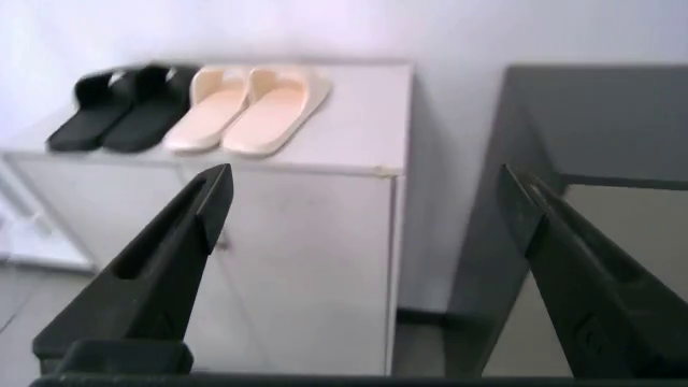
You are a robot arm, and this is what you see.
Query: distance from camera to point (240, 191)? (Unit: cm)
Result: 51.2 cm
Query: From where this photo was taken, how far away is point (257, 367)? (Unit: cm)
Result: 99.3 cm
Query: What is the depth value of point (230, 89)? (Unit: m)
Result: 0.563 m
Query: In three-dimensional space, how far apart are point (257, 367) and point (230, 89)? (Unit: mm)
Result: 793 mm
